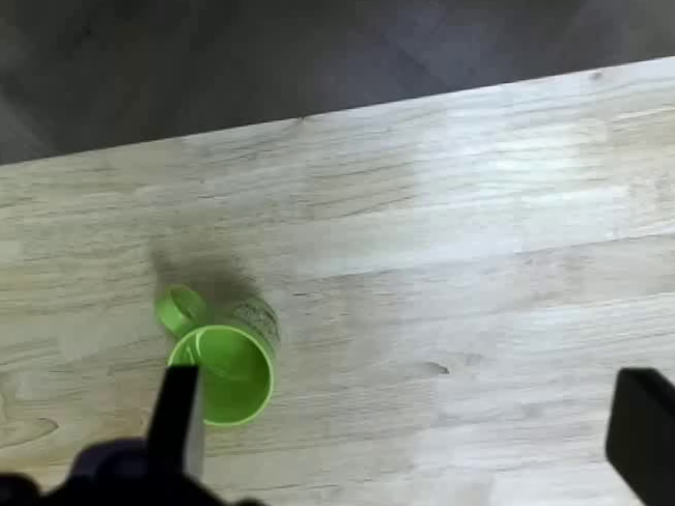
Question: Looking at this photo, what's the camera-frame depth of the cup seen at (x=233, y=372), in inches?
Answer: About 27 inches.

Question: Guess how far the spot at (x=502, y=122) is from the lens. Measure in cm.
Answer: About 64 centimetres.

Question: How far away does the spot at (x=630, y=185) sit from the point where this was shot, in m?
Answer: About 0.65 metres.

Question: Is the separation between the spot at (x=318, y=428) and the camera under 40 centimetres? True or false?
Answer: False.

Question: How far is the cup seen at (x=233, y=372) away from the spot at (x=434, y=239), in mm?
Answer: About 215 millimetres.

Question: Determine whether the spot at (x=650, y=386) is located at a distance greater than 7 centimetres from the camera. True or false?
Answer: True.

